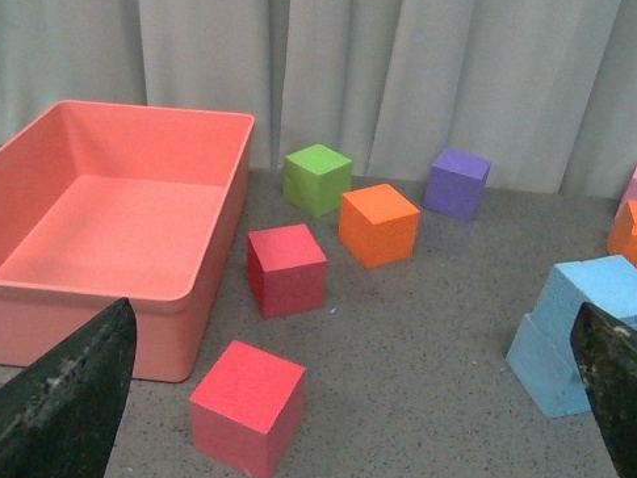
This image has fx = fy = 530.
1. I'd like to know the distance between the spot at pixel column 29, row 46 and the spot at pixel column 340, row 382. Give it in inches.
23.3 inches.
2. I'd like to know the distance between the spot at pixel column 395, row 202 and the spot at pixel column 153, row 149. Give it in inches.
12.1 inches.
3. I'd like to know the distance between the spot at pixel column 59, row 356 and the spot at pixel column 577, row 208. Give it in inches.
28.8 inches.
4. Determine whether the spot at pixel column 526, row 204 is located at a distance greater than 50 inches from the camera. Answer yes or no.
No.
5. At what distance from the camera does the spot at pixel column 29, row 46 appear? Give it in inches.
26.2 inches.
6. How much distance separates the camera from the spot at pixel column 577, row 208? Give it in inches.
27.6 inches.
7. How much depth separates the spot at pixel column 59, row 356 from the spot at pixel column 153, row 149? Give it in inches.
22.3 inches.
